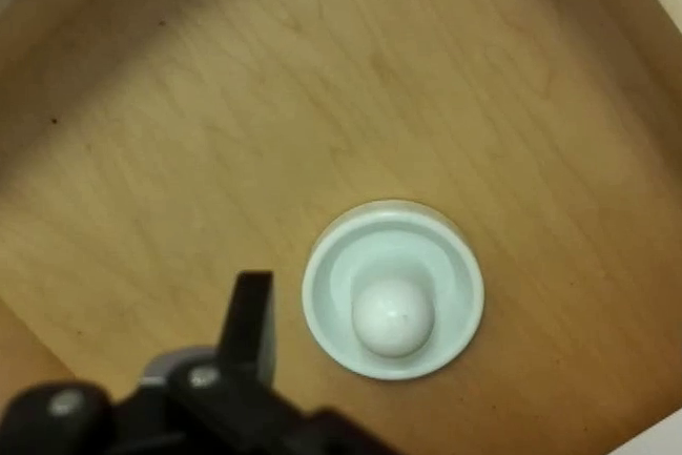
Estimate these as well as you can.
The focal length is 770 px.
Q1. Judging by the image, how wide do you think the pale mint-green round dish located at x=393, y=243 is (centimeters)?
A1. About 10.0 cm

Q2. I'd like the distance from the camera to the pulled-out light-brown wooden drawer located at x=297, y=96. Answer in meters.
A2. About 0.415 m

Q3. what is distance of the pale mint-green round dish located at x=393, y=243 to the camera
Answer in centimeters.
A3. About 42.0 cm

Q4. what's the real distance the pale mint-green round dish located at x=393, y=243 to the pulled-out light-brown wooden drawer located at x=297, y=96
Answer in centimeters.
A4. About 9.5 cm

